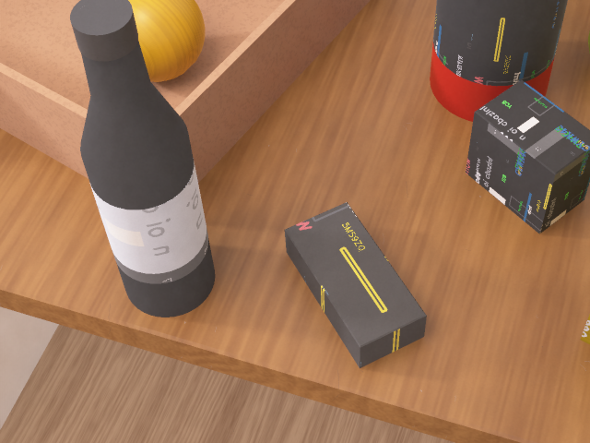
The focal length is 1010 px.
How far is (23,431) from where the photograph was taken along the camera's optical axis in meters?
1.62

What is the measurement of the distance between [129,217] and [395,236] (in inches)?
7.83

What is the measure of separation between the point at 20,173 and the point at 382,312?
28.9 cm

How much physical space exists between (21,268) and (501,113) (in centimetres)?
33.5

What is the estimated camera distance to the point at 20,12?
82.4 cm

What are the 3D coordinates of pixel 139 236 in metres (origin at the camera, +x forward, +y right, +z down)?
(0.577, -0.089, 0.009)

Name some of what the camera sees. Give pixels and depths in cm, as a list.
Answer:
- box [530, 155]: 63.3 cm
- bottle [140, 168]: 53.3 cm

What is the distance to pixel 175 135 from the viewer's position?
0.54 m

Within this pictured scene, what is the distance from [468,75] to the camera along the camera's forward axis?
0.70m

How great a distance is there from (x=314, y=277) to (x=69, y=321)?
0.17 metres

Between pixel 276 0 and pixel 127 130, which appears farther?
pixel 276 0

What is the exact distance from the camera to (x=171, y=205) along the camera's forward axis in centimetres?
56.3

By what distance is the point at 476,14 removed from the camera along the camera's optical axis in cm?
65.8

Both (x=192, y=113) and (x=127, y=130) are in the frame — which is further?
(x=192, y=113)

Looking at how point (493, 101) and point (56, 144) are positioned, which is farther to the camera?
point (56, 144)

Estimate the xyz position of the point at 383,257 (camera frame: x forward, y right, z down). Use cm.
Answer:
(63.6, 5.6, 2.3)

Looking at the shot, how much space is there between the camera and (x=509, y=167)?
660 mm

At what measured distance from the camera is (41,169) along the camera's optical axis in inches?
28.63
